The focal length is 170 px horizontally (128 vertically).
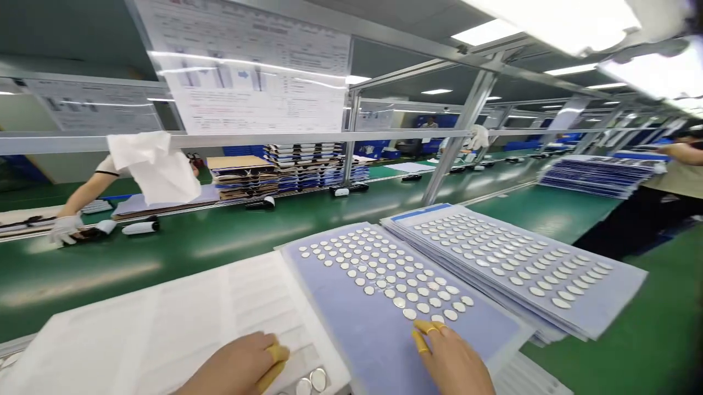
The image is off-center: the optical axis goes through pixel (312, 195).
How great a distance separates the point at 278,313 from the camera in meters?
0.35

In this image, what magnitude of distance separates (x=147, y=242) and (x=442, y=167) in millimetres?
1404

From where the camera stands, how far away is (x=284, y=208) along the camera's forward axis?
1.30m

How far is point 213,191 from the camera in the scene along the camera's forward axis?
1057 mm

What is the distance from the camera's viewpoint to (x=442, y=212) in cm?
80.0

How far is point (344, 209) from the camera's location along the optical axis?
5.356ft

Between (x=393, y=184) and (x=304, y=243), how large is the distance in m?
1.51

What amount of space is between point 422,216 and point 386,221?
158 mm

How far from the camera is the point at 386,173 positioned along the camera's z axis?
195.4 centimetres

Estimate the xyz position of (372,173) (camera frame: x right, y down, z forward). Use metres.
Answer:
(0.666, -0.330, 1.906)

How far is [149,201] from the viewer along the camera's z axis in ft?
1.02

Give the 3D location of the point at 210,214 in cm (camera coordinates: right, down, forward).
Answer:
(-60.4, 13.9, 101.9)

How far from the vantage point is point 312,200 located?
1394 mm

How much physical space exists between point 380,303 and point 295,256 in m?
0.27

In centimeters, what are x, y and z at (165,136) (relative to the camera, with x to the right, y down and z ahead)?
(-22.3, -12.2, 26.2)

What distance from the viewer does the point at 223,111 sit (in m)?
0.29
